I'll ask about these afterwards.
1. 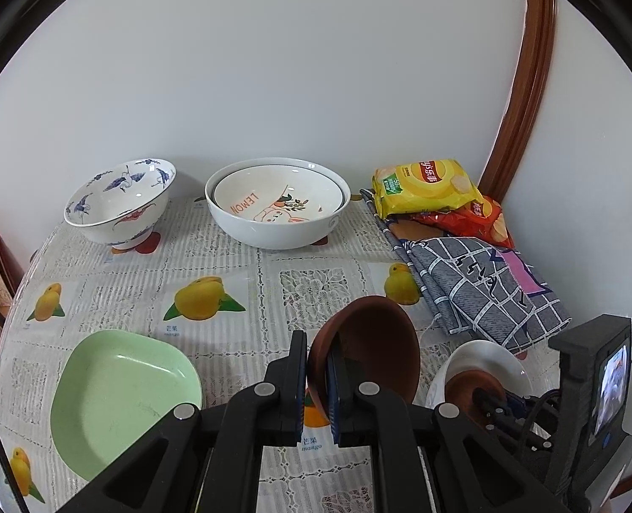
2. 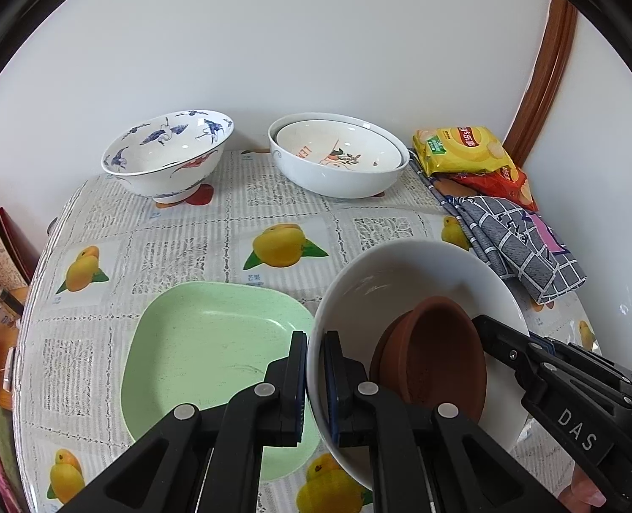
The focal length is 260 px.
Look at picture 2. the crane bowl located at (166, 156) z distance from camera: 32.6 cm
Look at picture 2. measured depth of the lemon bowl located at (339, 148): 40.2 cm
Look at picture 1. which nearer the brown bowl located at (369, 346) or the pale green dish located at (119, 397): The brown bowl
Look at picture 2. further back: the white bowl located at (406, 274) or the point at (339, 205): The point at (339, 205)
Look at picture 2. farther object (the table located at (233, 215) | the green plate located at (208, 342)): The table
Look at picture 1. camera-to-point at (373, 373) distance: 13.1 cm
